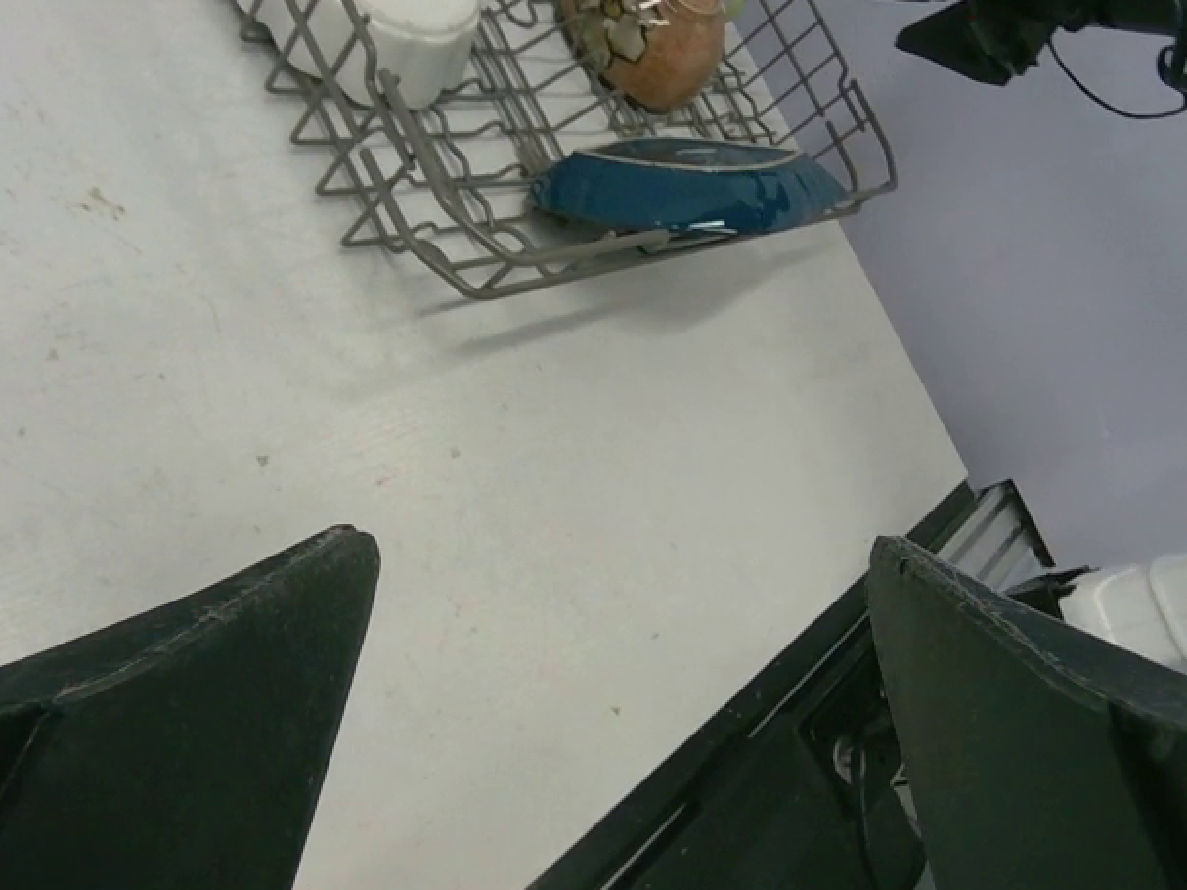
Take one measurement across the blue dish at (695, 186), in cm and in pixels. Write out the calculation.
Real size ≈ 19.5 cm
Edge pixels: (541, 178), (845, 194)
Apparent size = √((845 − 541)² + (194 − 178)²) = 304 px
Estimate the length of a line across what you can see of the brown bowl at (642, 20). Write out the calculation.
Real size ≈ 10.4 cm
Edge pixels: (573, 44), (722, 44)
Apparent size = 722 − 573 = 149 px
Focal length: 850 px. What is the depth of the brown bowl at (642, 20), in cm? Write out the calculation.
Depth = focal length × real size ÷ apparent size = 850 × 10.4 ÷ 149 = 59.3 cm
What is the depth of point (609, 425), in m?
0.50
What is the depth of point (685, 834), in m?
0.44
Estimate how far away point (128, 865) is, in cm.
8.0
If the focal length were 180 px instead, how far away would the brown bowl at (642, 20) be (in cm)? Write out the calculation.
Depth = focal length × real size ÷ apparent size = 180 × 10.4 ÷ 149 = 12.6 cm
